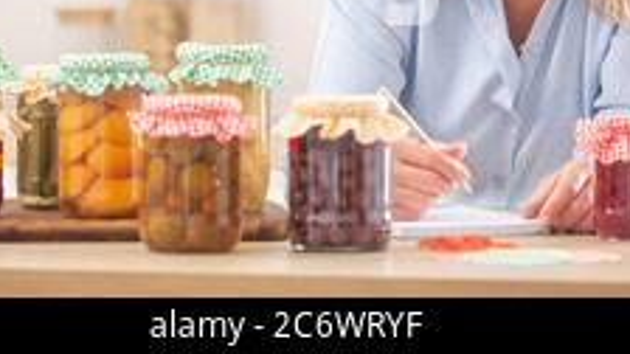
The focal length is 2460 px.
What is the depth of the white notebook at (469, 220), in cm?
227.0
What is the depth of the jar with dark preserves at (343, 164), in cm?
207.2
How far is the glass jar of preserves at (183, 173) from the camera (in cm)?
204.9
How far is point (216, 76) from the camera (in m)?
2.186
